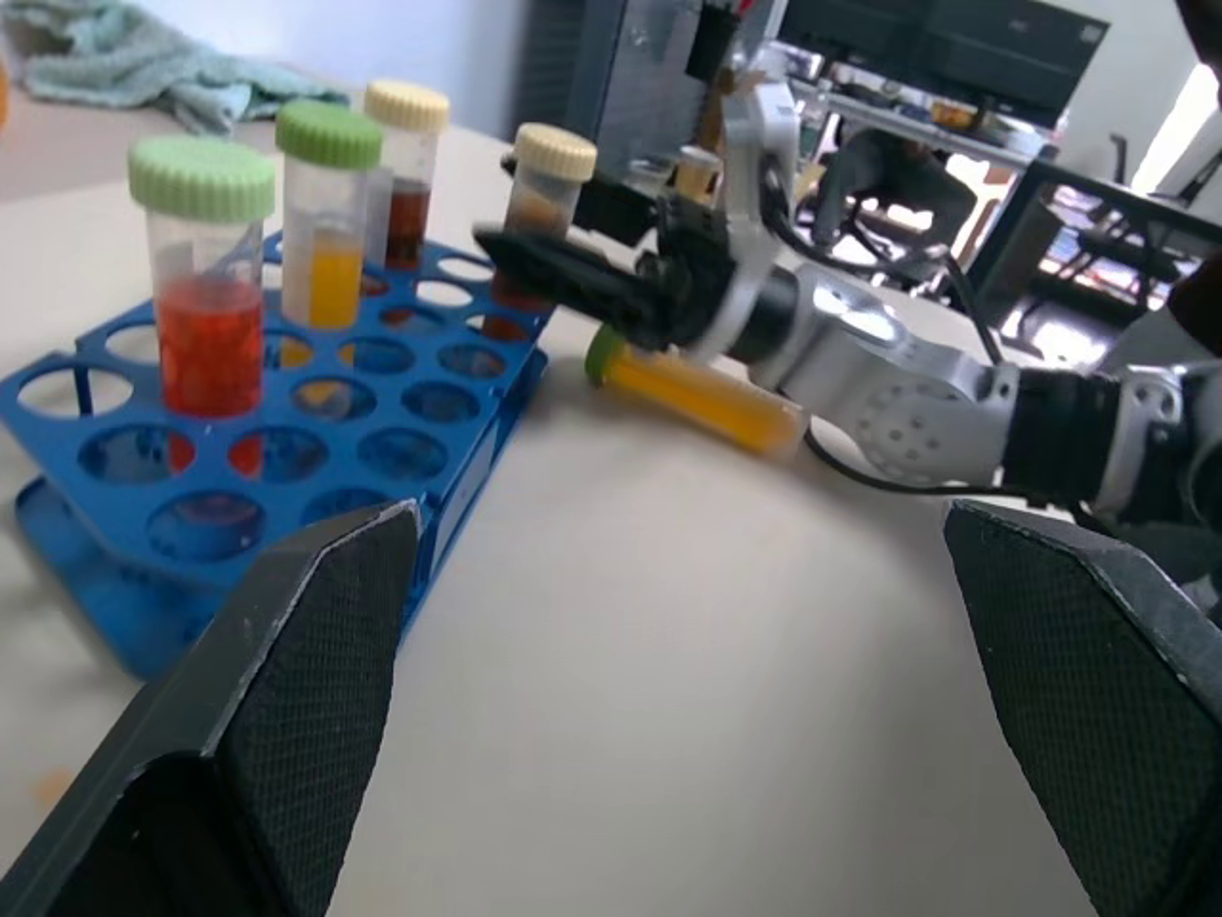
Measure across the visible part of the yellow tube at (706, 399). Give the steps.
Real span ≈ 11.4 cm
Edges: (591, 349), (799, 439)
Apparent span = √((799 - 591)² + (439 - 349)²) = 227 px
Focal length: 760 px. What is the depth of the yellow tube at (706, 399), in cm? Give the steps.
Depth = focal length · real span / apparent span = 760 · 11.4 / 227 = 38.2 cm
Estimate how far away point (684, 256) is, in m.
0.323
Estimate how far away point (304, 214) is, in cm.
26.0
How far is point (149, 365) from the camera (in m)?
0.239
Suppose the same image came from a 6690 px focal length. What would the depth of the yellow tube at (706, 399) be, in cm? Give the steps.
Depth = focal length · real span / apparent span = 6690 · 11.4 / 227 = 336.0 cm
